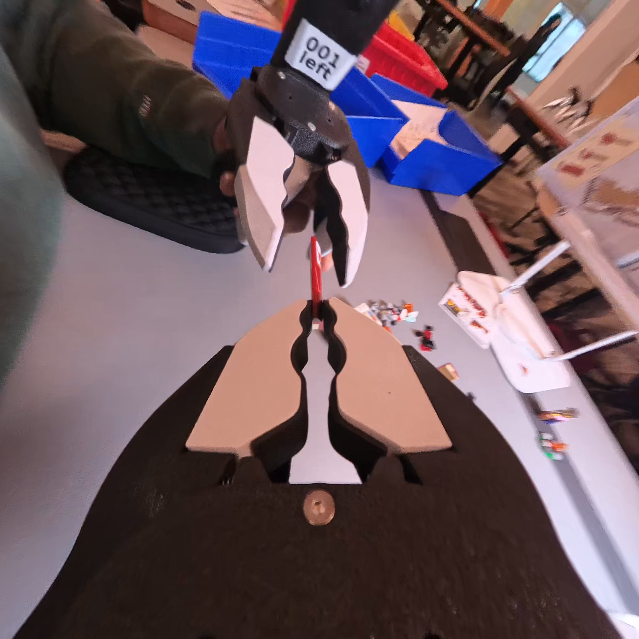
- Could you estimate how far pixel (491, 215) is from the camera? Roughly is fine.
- Depth: 296 centimetres.
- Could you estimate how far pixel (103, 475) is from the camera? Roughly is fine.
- Depth: 17 centimetres.
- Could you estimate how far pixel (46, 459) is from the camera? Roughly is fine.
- Depth: 17 centimetres.
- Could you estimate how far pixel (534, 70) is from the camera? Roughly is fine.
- Depth: 413 centimetres.
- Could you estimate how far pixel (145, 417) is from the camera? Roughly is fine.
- Depth: 20 centimetres.
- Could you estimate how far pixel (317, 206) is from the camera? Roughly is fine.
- Depth: 21 centimetres.
